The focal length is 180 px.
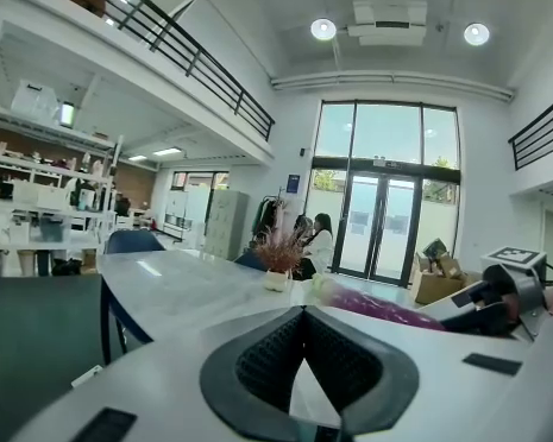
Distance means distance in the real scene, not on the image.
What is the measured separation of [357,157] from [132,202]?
263.27 inches

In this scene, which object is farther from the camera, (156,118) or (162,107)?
(156,118)

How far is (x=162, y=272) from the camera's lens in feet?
2.198

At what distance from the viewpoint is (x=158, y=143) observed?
3.691 metres

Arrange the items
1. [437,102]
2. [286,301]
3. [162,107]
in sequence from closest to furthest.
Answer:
[286,301], [162,107], [437,102]

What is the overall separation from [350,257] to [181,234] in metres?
4.772

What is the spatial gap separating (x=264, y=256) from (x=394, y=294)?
10.254ft

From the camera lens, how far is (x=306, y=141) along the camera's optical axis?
402.9 cm

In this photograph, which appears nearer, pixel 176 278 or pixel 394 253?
pixel 176 278

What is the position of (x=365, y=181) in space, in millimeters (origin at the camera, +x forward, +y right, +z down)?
(3555, 1919, -876)

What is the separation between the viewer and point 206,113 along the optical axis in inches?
100.60

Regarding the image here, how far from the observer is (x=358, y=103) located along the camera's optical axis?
3677mm

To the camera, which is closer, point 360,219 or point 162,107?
point 162,107

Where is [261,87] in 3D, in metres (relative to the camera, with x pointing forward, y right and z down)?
(3.826, -0.449, -3.259)

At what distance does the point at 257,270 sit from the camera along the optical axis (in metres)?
0.964

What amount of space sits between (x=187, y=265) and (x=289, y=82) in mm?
4968

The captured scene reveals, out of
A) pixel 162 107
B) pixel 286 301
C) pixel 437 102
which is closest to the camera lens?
pixel 286 301

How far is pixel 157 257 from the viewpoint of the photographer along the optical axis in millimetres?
843

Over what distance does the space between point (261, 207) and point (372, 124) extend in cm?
322.2

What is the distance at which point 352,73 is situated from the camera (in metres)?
3.121

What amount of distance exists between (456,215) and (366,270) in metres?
2.241

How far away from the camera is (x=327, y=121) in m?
3.998

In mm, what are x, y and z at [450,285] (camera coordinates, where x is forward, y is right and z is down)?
(2004, 2723, 1056)
